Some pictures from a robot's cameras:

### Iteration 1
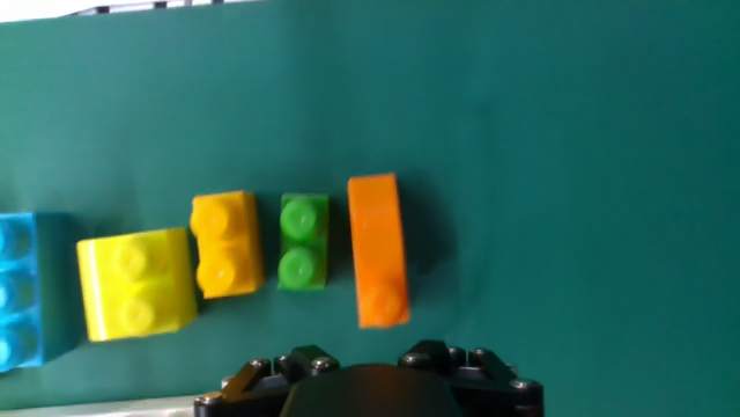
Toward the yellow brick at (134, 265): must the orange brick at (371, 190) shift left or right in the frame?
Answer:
left
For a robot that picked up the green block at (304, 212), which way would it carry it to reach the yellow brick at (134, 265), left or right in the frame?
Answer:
left
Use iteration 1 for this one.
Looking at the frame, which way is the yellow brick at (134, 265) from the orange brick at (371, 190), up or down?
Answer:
down

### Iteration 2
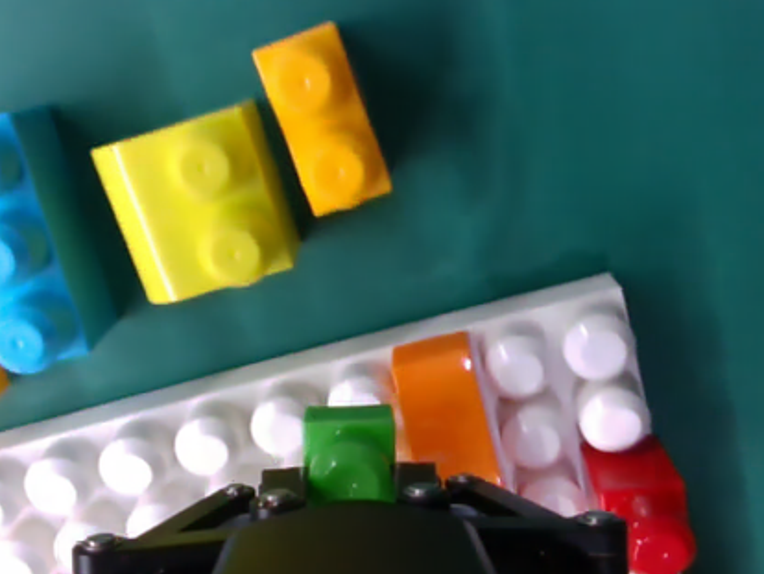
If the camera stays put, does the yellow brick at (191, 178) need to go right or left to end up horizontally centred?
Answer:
right
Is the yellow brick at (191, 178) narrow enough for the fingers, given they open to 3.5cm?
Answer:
No
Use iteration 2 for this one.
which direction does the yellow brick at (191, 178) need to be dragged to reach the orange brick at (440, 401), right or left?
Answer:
right
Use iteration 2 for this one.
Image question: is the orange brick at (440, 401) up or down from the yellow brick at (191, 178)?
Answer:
down
